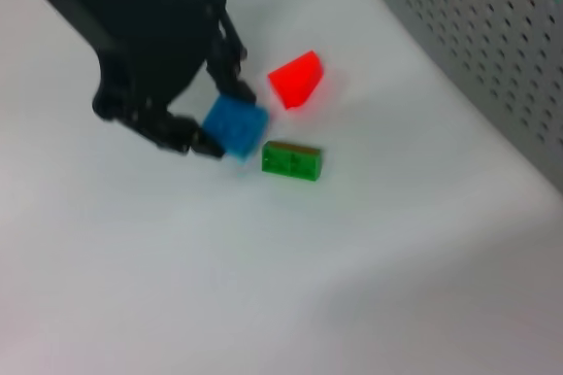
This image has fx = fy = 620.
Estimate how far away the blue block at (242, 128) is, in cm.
35.3
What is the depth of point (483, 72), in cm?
30.3
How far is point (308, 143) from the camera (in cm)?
35.6
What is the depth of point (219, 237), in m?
0.339
